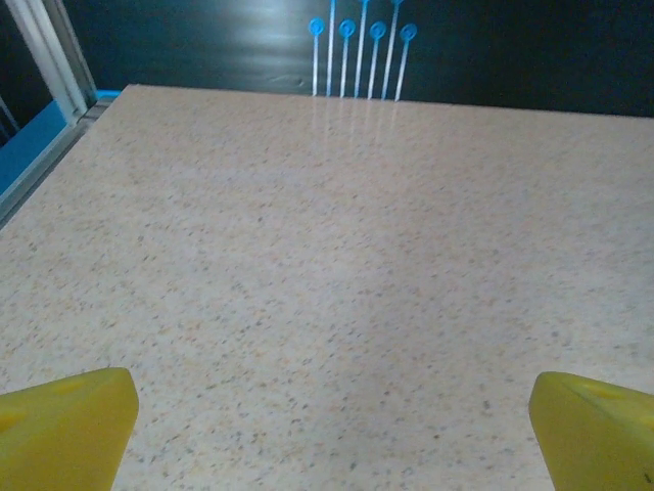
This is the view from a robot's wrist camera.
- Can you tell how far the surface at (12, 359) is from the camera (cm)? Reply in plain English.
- 26.3cm from the camera.
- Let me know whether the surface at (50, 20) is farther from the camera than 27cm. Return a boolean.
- true
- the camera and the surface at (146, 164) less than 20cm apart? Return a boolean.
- false
